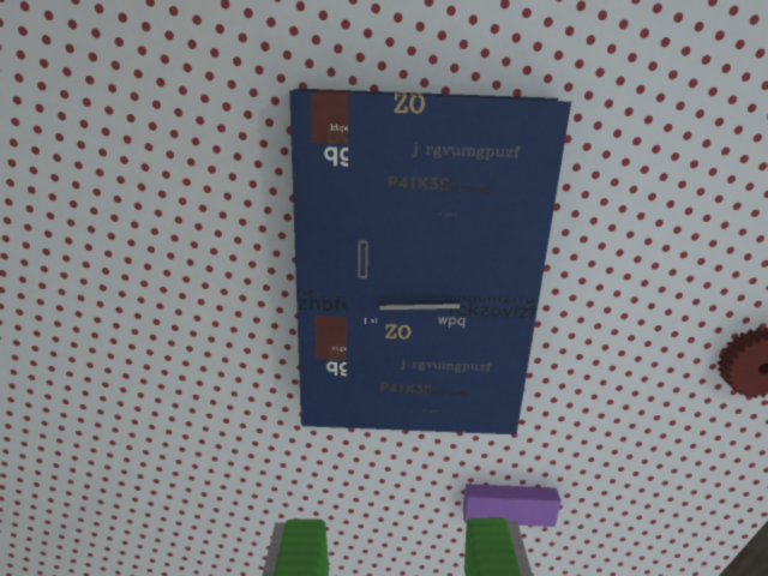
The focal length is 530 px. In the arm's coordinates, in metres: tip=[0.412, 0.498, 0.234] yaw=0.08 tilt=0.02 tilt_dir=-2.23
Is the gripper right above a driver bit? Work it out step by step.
Driver bit: pixel (419, 305)
Where the gripper would land: (395, 277)
Gap right in the picture ≈ 0.013 m
Gap up in the picture ≈ -0.015 m
Picture right, in the arm's axes = (cos(yaw), sin(yaw)) = (cos(0.08), sin(0.08)) = (0.997, 0.080)
Picture up, in the arm's axes = (-sin(yaw), cos(yaw)) = (-0.080, 0.997)
Move = gap right · picture right + gap up · picture up = 0.013 · (0.997, 0.080) + (-0.015) · (-0.080, 0.997) = (0.014, -0.014) m
New position = tip + move = (0.412, 0.498) + (0.014, -0.014) = (0.426, 0.484) m
Distance to move = √(0.014² + (-0.014)²) = 0.01980 m
Lined up (within 0.02 m)? 0.01980 < 0.02, so yes
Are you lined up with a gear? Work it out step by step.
Gear: pixel (747, 364)
Where the gripper would land: (395, 277)
Gap right in the picture ≈ 0.213 m
Gap up in the picture ≈ -0.063 m
Picture right, in the arm's axes = (cos(yaw), sin(yaw)) = (cos(0.08), sin(0.08)) = (0.997, 0.080)
Picture up, in the arm's axes = (-sin(yaw), cos(yaw)) = (-0.080, 0.997)
Move = gap right · picture right + gap up · picture up = 0.213 · (0.997, 0.080) + (-0.063) · (-0.080, 0.997) = (0.217, -0.046) m
New position = tip + move = (0.412, 0.498) + (0.217, -0.046) = (0.629, 0.452) m
Distance to move = √(0.217² + (-0.046)²) = 0.222 m
Lined up (within 0.02 m)? 0.222 ≥ 0.02, so no
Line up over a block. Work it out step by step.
Block: pixel (513, 503)
Where the gripper would land: (395, 277)
Gap right in the picture ≈ 0.079 m
Gap up in the picture ≈ -0.175 m
Picture right, in the arm's axes = (cos(yaw), sin(yaw)) = (cos(0.08), sin(0.08)) = (0.997, 0.080)
Picture up, in the arm's axes = (-sin(yaw), cos(yaw)) = (-0.080, 0.997)
Move = gap right · picture right + gap up · picture up = 0.079 · (0.997, 0.080) + (-0.175) · (-0.080, 0.997) = (0.093, -0.168) m
New position = tip + move = (0.412, 0.498) + (0.093, -0.168) = (0.505, 0.330) m
Distance to move = √(0.093² + (-0.168)²) = 0.192 m
Lined up before moving (within 0.02 m)? 0.192 ≥ 0.02, so no
